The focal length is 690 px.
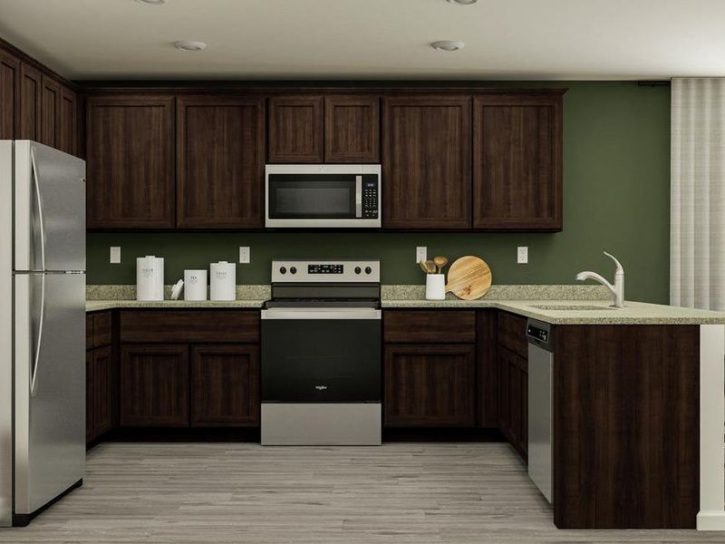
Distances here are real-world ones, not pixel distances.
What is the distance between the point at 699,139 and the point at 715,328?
2440 mm

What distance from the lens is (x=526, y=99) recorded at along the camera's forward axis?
15.0 feet

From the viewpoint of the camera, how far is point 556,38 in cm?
397

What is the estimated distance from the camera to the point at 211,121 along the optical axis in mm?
4609

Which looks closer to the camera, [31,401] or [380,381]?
[31,401]

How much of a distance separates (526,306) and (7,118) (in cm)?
296

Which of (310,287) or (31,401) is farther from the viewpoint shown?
(310,287)

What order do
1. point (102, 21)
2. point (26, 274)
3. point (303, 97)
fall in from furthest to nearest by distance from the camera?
point (303, 97)
point (102, 21)
point (26, 274)

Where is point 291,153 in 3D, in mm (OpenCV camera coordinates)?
(-472, -785, 4599)

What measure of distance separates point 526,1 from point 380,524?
2562mm

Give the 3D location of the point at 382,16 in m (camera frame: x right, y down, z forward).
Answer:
(0.11, -1.34, 3.63)

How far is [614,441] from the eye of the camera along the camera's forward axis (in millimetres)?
2875

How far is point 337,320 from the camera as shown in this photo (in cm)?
434

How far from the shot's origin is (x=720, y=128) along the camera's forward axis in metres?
4.78

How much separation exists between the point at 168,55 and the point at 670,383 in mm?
3409

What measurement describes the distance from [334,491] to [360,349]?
43.1 inches

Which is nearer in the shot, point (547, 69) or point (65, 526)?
point (65, 526)

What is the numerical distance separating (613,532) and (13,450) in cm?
255

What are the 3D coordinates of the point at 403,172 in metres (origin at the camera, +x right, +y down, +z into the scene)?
(0.27, -0.66, 4.61)

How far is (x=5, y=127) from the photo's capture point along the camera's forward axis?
12.0ft

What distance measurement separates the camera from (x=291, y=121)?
4591 millimetres

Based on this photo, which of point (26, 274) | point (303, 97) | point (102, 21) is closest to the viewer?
point (26, 274)

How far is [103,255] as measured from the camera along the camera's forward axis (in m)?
4.95
